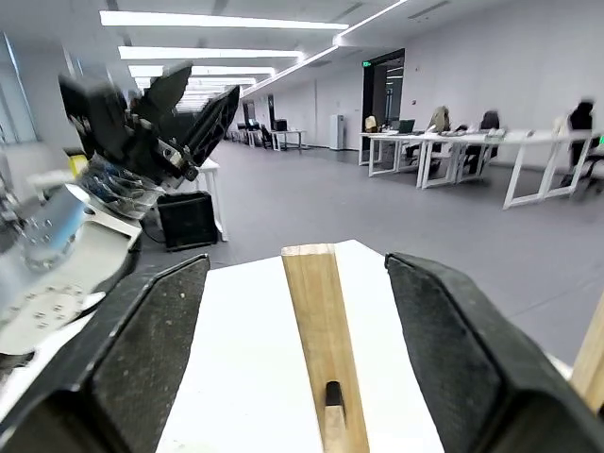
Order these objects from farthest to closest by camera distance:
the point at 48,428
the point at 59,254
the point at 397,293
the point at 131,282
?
the point at 59,254 → the point at 397,293 → the point at 131,282 → the point at 48,428

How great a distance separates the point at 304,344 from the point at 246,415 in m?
0.266

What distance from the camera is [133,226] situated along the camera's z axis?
24.4cm

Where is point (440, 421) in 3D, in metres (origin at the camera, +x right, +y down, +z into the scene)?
(0.034, 0.042, 0.069)

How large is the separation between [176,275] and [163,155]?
20.7cm

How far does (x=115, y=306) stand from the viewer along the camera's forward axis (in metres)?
0.061

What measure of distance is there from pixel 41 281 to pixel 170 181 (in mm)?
124

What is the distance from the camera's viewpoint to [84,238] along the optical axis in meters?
0.221

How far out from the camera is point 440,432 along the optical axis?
0.069 m

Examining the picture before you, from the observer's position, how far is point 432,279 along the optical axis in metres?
0.070

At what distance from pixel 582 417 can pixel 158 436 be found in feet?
0.268

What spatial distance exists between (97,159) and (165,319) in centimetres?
22.2

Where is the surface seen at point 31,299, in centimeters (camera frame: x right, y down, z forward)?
(-19.9, 4.1, 21.2)

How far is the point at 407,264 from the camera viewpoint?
0.087 metres

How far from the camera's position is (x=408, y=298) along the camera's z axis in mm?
86

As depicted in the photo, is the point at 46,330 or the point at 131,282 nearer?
the point at 131,282

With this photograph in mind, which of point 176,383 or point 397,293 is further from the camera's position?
point 397,293

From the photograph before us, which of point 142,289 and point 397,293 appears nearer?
point 142,289

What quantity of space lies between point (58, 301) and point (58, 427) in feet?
0.759

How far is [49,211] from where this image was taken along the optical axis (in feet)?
0.724

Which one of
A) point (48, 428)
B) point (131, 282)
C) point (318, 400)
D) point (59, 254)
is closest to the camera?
point (48, 428)

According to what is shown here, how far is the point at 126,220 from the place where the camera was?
0.796 ft

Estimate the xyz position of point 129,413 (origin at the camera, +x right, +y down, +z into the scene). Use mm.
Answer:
(-34, 34, 58)
